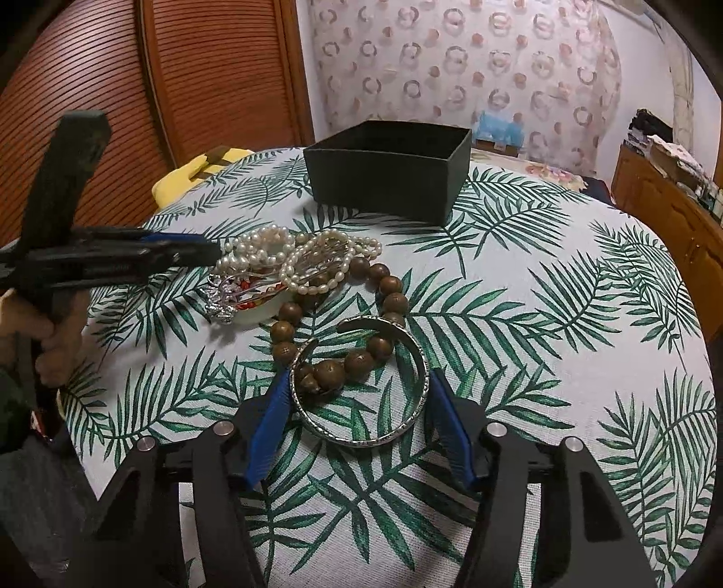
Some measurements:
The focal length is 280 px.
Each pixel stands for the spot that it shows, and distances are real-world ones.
The segment joining point (349, 175) and point (483, 106) has a length of 199.8 cm.
Taking depth into account, point (192, 349) and point (476, 184) are 29.9 cm apart.
The z-distance from the camera to point (416, 474) is 9.7 cm.
Point (476, 184) sits 26.0 cm from the camera.
Looking at point (228, 322) and point (349, 175), the one further back is point (349, 175).
Between point (192, 349) and point (483, 106), the object deeper in the scene is point (483, 106).
Point (186, 215) sits 29.3 cm from the camera.
The distance separating point (228, 322) and point (186, 215) is roughly 22.7 cm.
